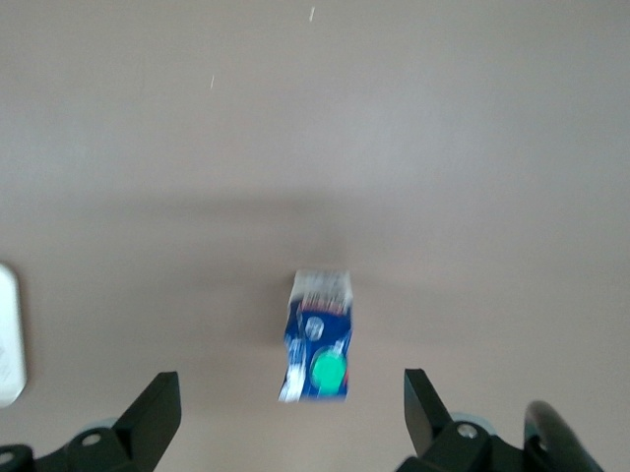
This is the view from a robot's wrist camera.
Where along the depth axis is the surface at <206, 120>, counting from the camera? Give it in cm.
Approximately 51.2cm
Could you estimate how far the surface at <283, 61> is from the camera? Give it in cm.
Approximately 49.7cm
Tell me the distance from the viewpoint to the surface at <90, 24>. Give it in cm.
Approximately 49.6cm
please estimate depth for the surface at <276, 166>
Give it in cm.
Approximately 52.0cm
